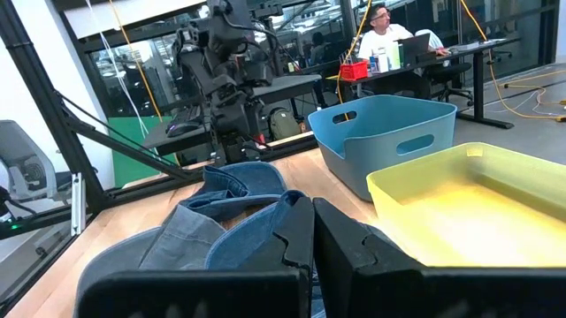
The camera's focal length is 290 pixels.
(1) Find out if the spot at pixel (54, 180) is farther than 200 centimetres from the camera
Yes or no?
Solution: yes
(2) Is the spot at pixel (17, 23) more in the foreground than the spot at pixel (518, 81)? Yes or no?
Solution: yes
(3) How far away from the viewer does the spot at pixel (317, 64) sit? A rough figure will do. Spell it out.
Solution: four hundred one centimetres
